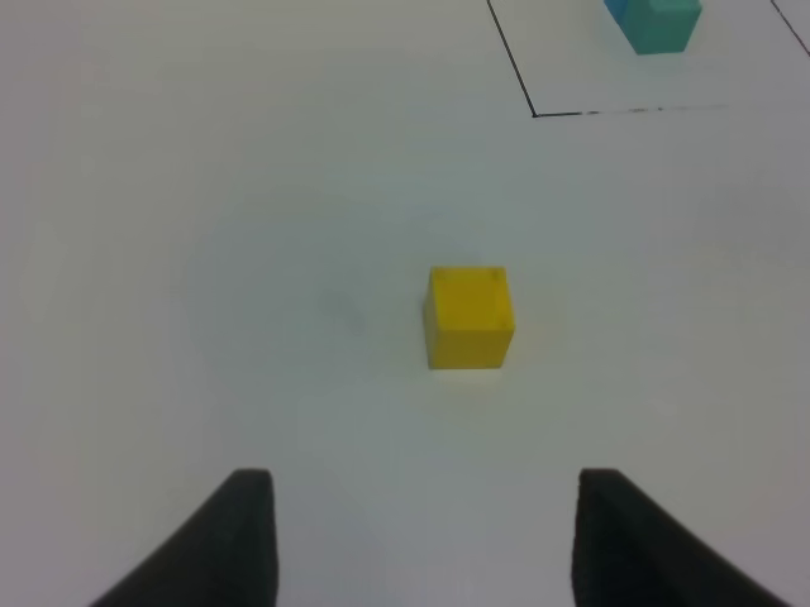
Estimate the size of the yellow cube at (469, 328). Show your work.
Physical span ~ 5.3 cm
Opposite edges: (469, 267), (469, 368)
Span in the image = 368 - 267 = 101 px
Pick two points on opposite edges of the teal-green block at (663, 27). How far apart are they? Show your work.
Physical span ~ 5.5 cm
Opposite edges: (622, 27), (694, 27)
Span in the image = 694 - 622 = 72 px
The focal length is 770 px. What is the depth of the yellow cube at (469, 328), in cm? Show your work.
Depth = focal length * physical span / span in the image = 770 * 5.3 / 101 = 40.4 cm
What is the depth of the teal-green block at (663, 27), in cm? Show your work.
Depth = focal length * physical span / span in the image = 770 * 5.5 / 72 = 58.8 cm
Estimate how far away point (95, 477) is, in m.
0.35
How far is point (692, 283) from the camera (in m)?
0.44
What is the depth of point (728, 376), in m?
0.41
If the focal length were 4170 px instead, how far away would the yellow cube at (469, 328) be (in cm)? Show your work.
Depth = focal length * physical span / span in the image = 4170 * 5.3 / 101 = 218.8 cm
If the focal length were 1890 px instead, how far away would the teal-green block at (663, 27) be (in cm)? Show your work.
Depth = focal length * physical span / span in the image = 1890 * 5.5 / 72 = 144.4 cm
